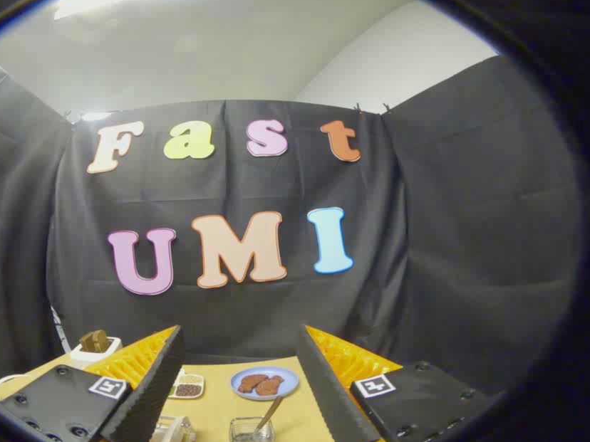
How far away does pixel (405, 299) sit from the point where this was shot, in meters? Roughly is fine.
I'd say 1.03m.

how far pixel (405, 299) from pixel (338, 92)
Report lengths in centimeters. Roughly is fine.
Straight line: 200cm.

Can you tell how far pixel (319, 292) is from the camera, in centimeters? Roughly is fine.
94cm.

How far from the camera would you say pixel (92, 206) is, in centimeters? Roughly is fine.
It's 77cm away.

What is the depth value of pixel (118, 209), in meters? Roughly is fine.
Maybe 0.81m.

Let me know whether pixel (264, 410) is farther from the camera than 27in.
no

